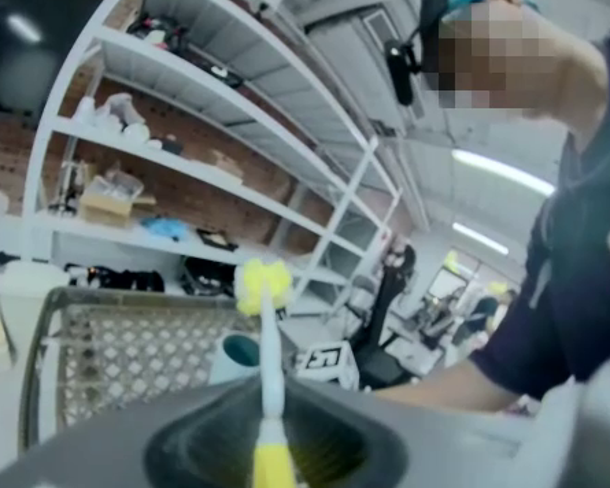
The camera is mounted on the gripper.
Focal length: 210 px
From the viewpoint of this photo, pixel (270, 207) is 1.32 metres away.
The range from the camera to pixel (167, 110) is 1.13 metres.
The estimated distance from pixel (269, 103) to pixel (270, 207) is 1.02 metres.
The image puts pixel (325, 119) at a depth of 1.62 metres.
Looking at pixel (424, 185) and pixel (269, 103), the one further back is pixel (424, 185).
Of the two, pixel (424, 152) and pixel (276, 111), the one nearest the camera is pixel (276, 111).
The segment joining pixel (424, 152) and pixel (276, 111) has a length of 2.42 metres.
